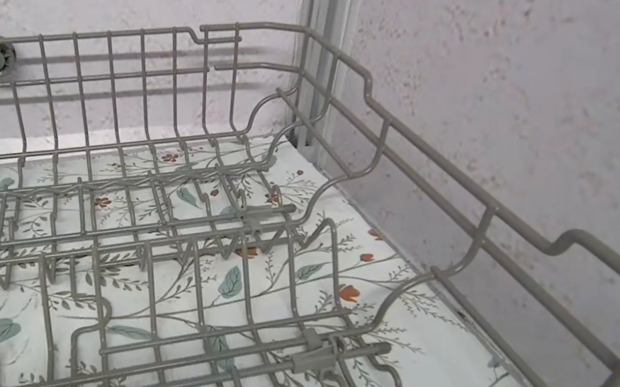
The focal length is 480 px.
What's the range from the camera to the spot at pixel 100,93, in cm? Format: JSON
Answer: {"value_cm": 44.4}
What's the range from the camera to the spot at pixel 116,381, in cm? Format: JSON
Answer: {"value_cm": 23.4}
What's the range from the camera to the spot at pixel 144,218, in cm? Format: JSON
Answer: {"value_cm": 35.6}
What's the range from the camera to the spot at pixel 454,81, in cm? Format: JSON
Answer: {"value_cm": 40.1}
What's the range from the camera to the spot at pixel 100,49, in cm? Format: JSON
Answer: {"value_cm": 43.4}
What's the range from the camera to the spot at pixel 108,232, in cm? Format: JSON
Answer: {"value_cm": 32.9}
